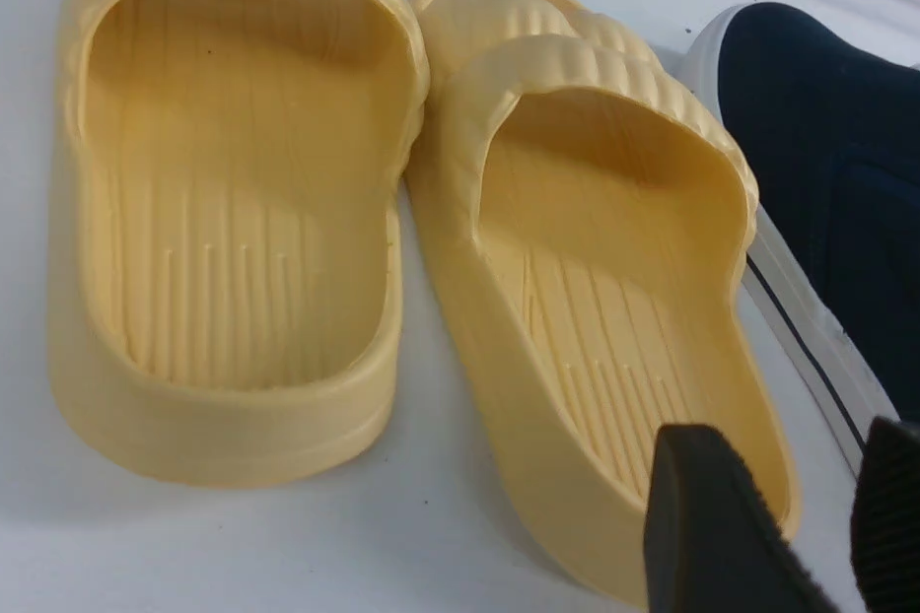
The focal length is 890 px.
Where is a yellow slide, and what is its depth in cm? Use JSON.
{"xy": [583, 185], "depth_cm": 29.9}
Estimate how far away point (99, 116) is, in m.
0.24
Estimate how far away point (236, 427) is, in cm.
18.2
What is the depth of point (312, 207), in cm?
25.0
